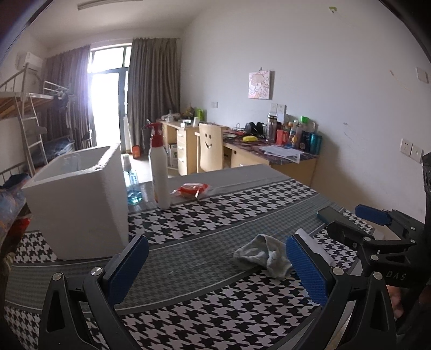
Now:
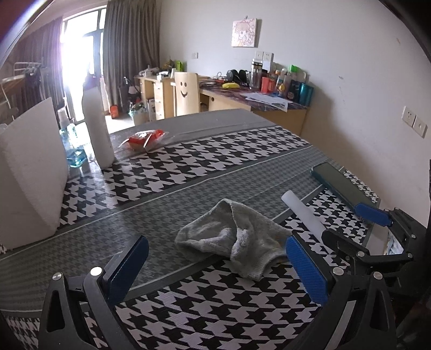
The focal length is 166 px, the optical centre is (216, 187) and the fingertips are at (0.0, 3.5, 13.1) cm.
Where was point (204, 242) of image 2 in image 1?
[252, 257]
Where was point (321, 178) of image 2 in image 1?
[324, 218]
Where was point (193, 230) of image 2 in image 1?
[243, 252]
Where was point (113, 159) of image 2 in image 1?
[170, 203]
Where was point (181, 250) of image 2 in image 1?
[237, 263]
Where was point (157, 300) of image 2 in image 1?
[222, 294]
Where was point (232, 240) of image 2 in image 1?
[266, 257]
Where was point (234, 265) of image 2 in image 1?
[269, 270]
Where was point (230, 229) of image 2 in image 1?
[264, 252]
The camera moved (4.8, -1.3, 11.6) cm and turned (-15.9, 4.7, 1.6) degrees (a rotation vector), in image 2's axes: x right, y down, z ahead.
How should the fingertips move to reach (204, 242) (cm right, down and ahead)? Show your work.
In image 1: (252, 257)
Lens distortion: too large to triangulate
Depth ≈ 14.6 cm
Right of the camera ≈ -1.1 cm
Down from the camera ≈ 5.1 cm
Offset = (right, down, depth) − fingertips = (-1.1, 5.1, 14.6) − (0.0, 3.5, 13.1) = (-1.1, 1.6, 1.5) cm
Would the fingertips close on that exact spot? no
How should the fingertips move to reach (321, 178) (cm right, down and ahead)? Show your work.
In image 1: (324, 218)
Lens distortion: too large to triangulate
Depth ≈ 25.9 cm
Right of the camera ≈ 19.2 cm
Down from the camera ≈ -1.6 cm
Offset = (right, down, depth) − fingertips = (19.2, -1.6, 25.9) − (0.0, 3.5, 13.1) = (19.2, -5.1, 12.8) cm
Would the fingertips close on that exact spot? no
